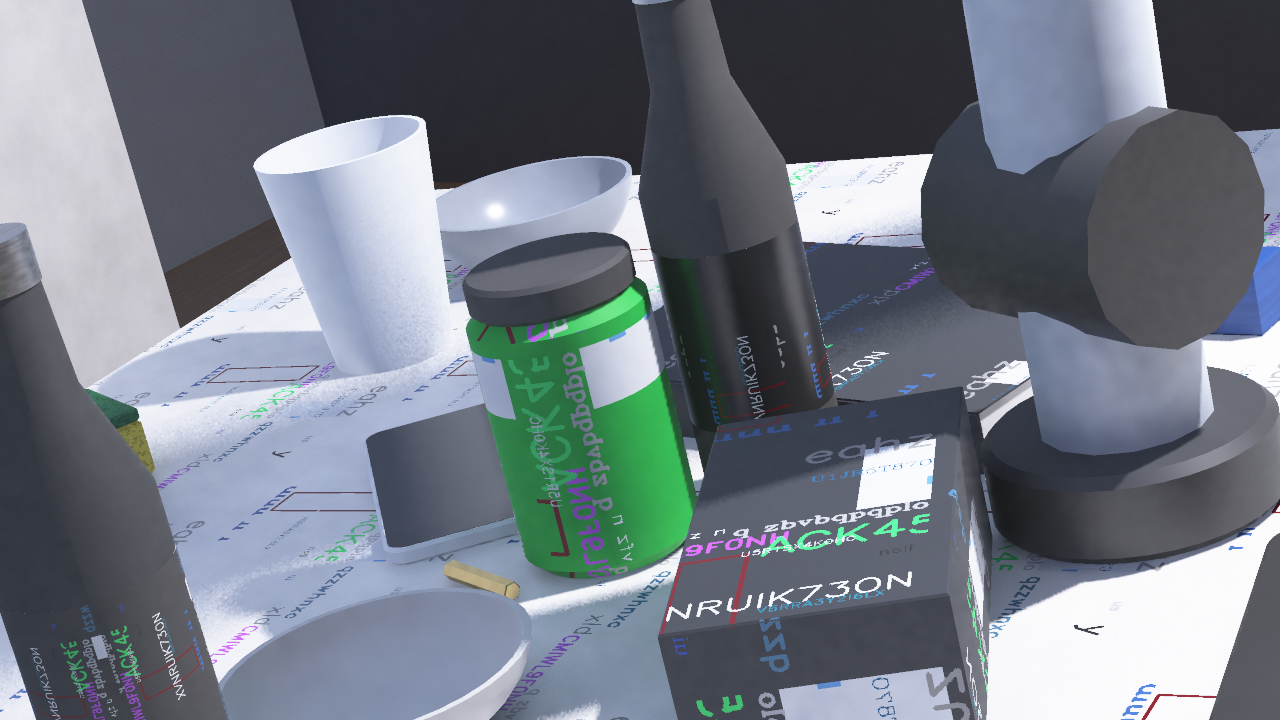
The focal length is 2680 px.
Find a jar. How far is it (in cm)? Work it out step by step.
Pixel: (580, 404)
Opposite edges: (539, 239), (622, 572)
Size in pixels = √((622 − 539)² + (572 − 239)²) = 343 px
Physical size ≈ 13.7 cm
Depth = focal length × physical size ÷ size in pixels = 2680 × 13.7 ÷ 343 = 107.0 cm
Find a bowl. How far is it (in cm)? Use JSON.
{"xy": [530, 202], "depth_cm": 154.0}
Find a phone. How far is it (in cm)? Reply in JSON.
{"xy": [438, 486], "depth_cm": 118.3}
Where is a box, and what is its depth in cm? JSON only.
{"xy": [836, 569], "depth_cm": 87.3}
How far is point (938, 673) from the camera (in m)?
0.85
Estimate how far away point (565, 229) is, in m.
1.44
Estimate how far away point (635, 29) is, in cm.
479.6
